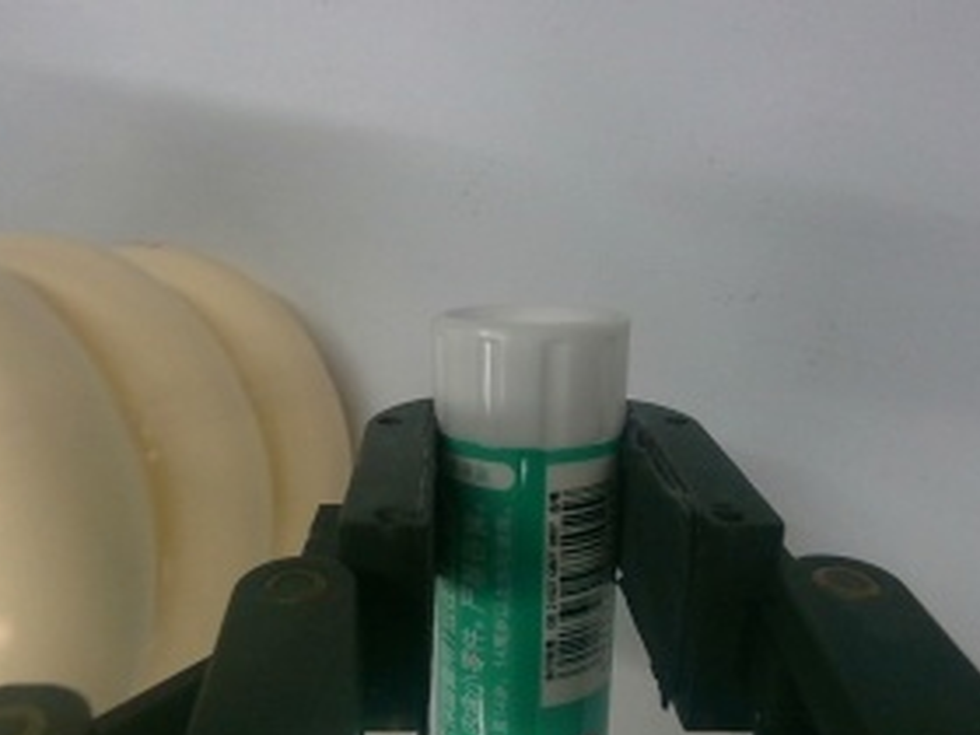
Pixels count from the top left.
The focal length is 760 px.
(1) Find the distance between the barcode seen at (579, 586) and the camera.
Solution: 87 mm.
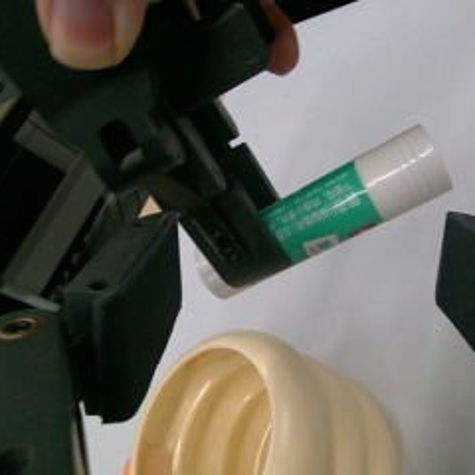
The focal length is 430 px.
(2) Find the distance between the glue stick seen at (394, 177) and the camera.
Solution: 145 mm.
